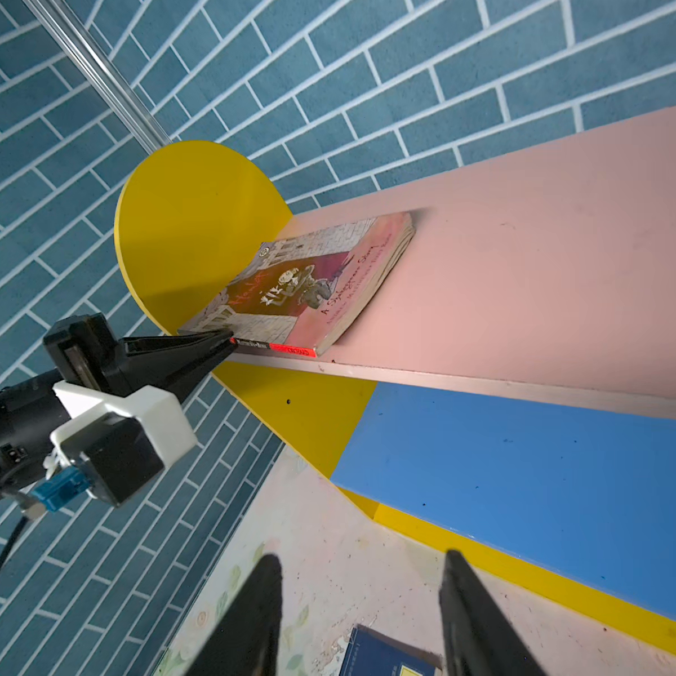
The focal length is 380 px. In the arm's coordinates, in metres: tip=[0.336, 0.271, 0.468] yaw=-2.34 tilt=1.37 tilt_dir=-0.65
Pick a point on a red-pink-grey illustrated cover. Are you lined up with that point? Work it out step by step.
Red-pink-grey illustrated cover: pixel (290, 303)
Where the gripper would land if it went straight down: (427, 630)
Error right in the image ≈ -0.075 m
Error up in the image ≈ 0.208 m
Image right, in the arm's axes = (cos(yaw), sin(yaw)) = (cos(-2.34), sin(-2.34)) = (-0.696, -0.718)
Image up, in the arm's axes = (-sin(yaw), cos(yaw)) = (0.718, -0.696)
Move = error right × image right + error up × image up = -0.075 × (-0.696, -0.718) + 0.208 × (0.718, -0.696) = (0.202, -0.091) m
New position = tip + move = (0.336, 0.271) + (0.202, -0.091) = (0.538, 0.180) m
Length of the move = √(0.202² + (-0.091)²) = 0.222 m
Lined up (within 0.02 m)? 0.222 ≥ 0.02, so no
